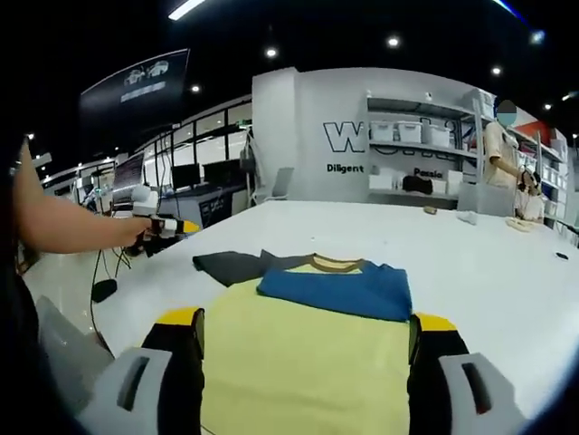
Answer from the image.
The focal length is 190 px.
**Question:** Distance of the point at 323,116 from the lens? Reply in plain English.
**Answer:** Around 2.44 meters.

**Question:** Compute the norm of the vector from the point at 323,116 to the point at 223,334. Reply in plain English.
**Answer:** Roughly 2.87 meters in a straight line.

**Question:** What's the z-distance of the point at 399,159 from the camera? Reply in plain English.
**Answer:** Looks like 2.31 meters.

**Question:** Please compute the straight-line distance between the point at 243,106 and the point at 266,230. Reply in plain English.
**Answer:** approx 3.53 meters

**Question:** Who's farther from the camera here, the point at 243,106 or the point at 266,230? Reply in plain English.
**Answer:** The point at 243,106 is further.

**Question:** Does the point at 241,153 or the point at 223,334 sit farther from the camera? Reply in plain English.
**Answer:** The point at 241,153 is more distant.

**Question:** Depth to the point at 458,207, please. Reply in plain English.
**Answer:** About 1.61 meters from the camera.

